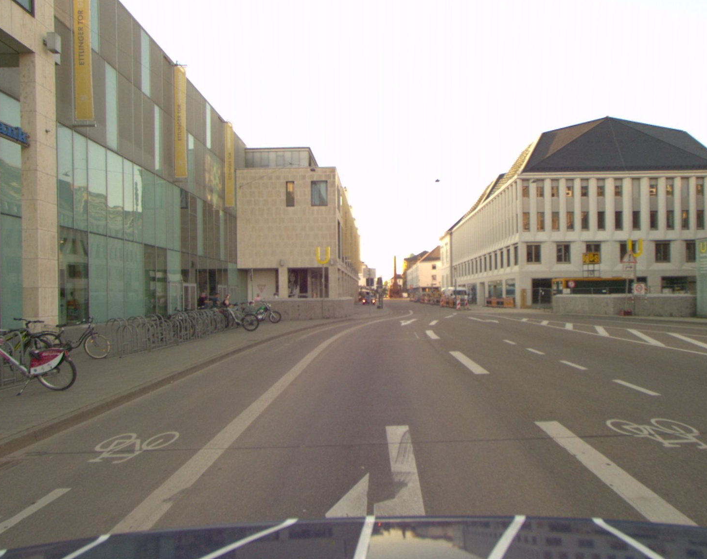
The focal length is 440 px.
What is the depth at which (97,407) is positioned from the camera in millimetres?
6508

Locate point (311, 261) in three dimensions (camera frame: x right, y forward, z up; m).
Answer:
(-4.06, 43.85, 1.66)

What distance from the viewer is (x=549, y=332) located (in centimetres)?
1517

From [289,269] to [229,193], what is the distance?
29.4ft

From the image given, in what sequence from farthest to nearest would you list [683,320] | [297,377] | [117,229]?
1. [117,229]
2. [683,320]
3. [297,377]

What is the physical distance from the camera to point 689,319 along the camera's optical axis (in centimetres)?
2199

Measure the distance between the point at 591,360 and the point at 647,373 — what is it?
157 centimetres

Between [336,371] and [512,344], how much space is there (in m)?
5.70

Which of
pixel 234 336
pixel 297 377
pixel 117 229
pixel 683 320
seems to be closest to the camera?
pixel 297 377

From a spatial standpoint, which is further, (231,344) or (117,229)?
(117,229)

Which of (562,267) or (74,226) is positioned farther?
(562,267)

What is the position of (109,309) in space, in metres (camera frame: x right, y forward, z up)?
(-12.47, 23.12, -1.58)

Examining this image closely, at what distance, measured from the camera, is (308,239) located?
4396 cm

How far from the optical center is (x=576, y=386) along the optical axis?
6959mm

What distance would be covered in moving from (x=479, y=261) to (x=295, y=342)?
1966 inches

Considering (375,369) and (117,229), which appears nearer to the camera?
(375,369)

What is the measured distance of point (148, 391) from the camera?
24.6 feet

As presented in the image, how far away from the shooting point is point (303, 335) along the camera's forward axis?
17327mm

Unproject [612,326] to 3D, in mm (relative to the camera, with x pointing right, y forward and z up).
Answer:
(10549, 17574, -1916)

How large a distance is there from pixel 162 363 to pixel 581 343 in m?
10.9

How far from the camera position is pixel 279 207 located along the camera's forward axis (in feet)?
145

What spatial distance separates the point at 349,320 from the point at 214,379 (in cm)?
1664

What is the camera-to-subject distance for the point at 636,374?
761 centimetres
